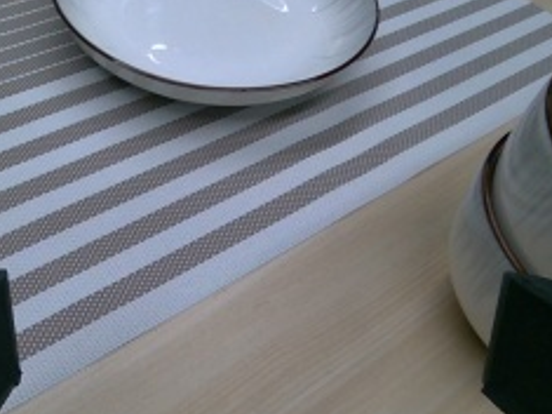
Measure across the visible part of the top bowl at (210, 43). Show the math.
True span ≈ 14.7 cm
Opposite edges: (81, 44), (367, 44)
Apparent span = 367 - 81 = 286 px
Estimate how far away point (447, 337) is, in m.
0.21
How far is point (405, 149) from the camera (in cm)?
27.1
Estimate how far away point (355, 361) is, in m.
0.20
